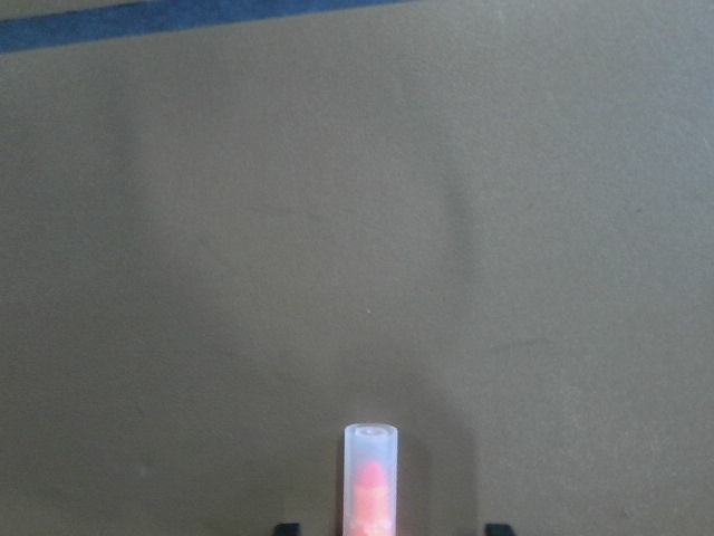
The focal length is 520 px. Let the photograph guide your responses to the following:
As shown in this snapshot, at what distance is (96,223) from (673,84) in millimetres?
184

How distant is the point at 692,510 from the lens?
160 millimetres

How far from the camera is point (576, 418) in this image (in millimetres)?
160

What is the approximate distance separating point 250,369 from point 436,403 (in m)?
0.058

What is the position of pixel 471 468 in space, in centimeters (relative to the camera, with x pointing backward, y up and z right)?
(-15.9, -6.1, 3.5)

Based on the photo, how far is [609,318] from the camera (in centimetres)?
16.1

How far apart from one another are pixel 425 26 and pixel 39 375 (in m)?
0.160

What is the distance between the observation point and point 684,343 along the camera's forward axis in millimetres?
161

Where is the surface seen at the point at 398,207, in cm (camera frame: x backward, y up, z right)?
(-16.0, 2.0, 1.3)

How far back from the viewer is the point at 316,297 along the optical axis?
15.9 centimetres

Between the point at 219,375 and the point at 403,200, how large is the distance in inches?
3.07

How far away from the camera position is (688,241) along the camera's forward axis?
0.162 metres

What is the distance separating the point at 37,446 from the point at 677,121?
0.728 feet

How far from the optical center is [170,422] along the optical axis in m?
0.158

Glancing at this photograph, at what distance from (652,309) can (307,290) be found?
107 millimetres

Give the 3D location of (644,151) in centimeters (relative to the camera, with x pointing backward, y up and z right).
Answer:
(-16.2, 3.7, 9.0)

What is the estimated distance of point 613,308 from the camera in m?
0.161

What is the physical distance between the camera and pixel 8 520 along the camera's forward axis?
15.6cm
